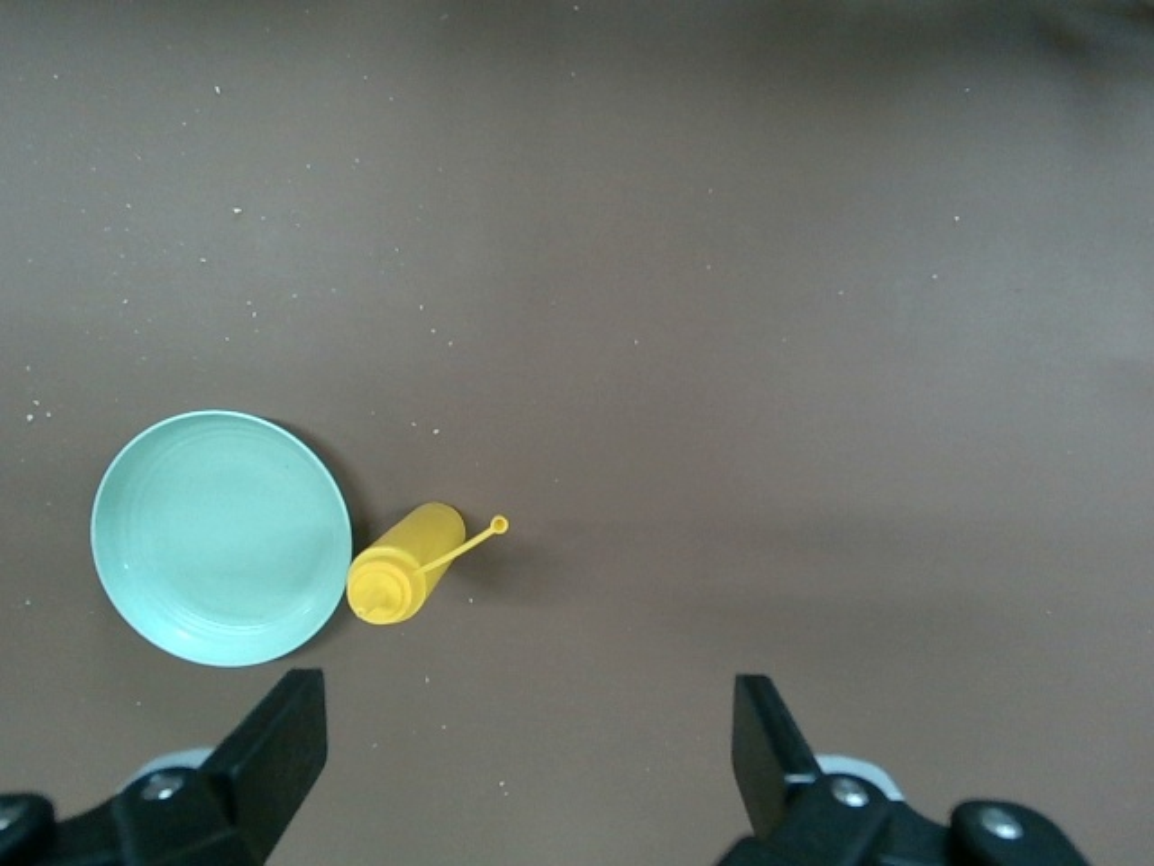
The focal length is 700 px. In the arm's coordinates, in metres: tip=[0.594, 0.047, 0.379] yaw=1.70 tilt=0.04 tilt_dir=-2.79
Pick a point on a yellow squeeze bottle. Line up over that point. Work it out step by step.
Yellow squeeze bottle: pixel (399, 569)
Where the gripper would land: (568, 476)
Offset right in the image ~ -0.095 m
Offset up in the image ~ -0.033 m
Image right, in the arm's axes = (cos(yaw), sin(yaw)) = (cos(1.70), sin(1.70)) = (-0.129, 0.992)
Image up, in the arm's axes = (-sin(yaw), cos(yaw)) = (-0.992, -0.129)
Move = offset right * image right + offset up * image up = -0.095 * (-0.129, 0.992) + (-0.033) * (-0.992, -0.129) = (0.045, -0.090) m
Goal = tip + move = (0.594, 0.047) + (0.045, -0.090) = (0.639, -0.043) m
Distance to move = sqrt(0.045**2 + (-0.090)**2) = 0.101 m
Already lined up (within 0.02 m)? 0.101 >= 0.02, so no
